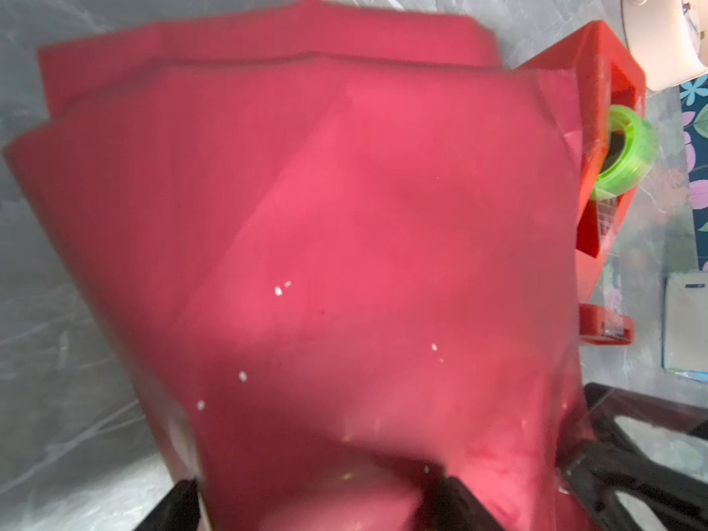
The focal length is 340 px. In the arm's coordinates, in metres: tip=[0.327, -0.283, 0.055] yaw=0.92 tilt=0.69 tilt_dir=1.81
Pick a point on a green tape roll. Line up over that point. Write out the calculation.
Green tape roll: at (632, 154)
Where the gripper would land: (317, 500)
Offset right in the picture ~ 0.157 m
Offset up in the picture ~ 0.119 m
Picture right, in the arm's axes = (cos(yaw), sin(yaw)) = (cos(0.92), sin(0.92)) = (0.606, 0.796)
Picture up, in the arm's axes = (-sin(yaw), cos(yaw)) = (-0.796, 0.606)
Move = offset right * picture right + offset up * picture up = 0.157 * (0.606, 0.796) + 0.119 * (-0.796, 0.606) = (0.000, 0.197) m
New position = tip + move = (0.327, -0.283) + (0.000, 0.197) = (0.327, -0.086) m
Distance to move = sqrt(0.000**2 + 0.197**2) = 0.197 m
Already lined up (within 0.02 m)? 0.197 >= 0.02, so no
